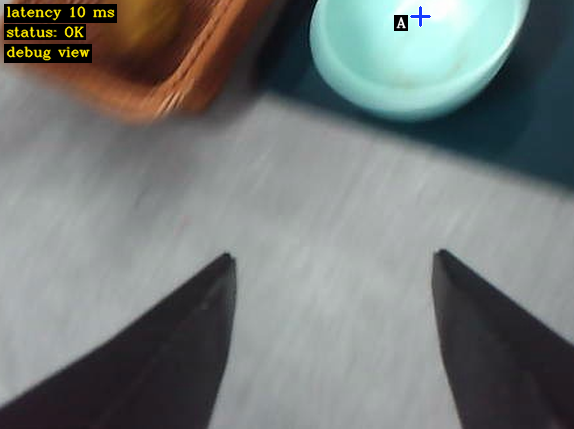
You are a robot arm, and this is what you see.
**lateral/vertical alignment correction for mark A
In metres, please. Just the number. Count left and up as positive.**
[-0.059, 0.000]

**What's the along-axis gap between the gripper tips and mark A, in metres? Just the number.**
0.288

